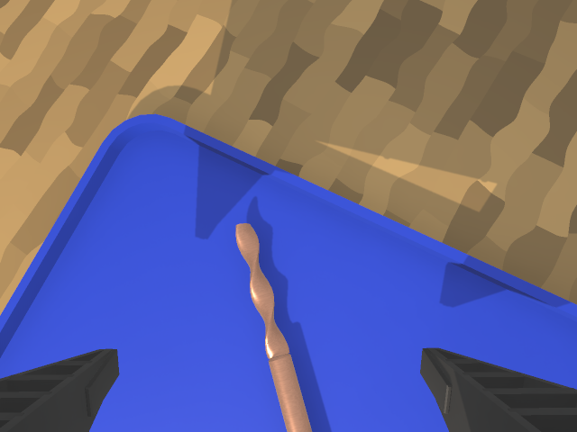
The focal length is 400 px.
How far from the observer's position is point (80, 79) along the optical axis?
17.9 cm

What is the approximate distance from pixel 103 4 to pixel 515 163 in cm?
19.0

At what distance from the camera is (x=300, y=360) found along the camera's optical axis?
14.2cm

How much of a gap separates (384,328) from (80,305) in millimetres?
115

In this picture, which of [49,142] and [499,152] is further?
[49,142]

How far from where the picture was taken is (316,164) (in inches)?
6.22

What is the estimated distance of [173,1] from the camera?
0.181 metres

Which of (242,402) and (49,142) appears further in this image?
(49,142)

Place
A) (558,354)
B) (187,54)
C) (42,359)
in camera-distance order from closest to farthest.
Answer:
1. (558,354)
2. (42,359)
3. (187,54)

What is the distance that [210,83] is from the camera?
17.1 centimetres

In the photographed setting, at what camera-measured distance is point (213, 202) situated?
157 mm

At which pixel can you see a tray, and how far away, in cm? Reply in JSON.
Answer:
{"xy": [203, 324], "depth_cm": 14.8}

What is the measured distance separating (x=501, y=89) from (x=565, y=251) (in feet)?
0.212

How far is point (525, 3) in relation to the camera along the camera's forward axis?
16.0cm

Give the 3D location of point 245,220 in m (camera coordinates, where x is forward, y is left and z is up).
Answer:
(0.154, 0.016, -0.002)

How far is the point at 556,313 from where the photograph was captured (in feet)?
0.441

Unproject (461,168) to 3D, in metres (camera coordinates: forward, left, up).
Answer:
(0.151, -0.065, 0.018)
